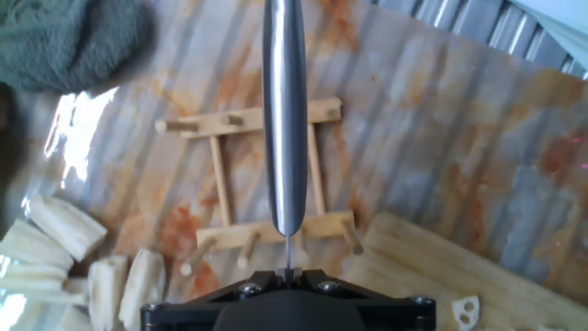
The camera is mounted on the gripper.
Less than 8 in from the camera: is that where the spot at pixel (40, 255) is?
no
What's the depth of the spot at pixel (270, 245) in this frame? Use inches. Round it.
The spot at pixel (270, 245) sits about 17 in away.
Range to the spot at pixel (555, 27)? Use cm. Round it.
41 cm or so.
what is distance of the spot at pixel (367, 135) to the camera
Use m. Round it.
It's 0.42 m away.
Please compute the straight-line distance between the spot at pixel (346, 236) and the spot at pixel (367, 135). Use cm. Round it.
roughly 10 cm
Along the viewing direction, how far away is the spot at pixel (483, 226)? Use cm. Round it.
About 43 cm.
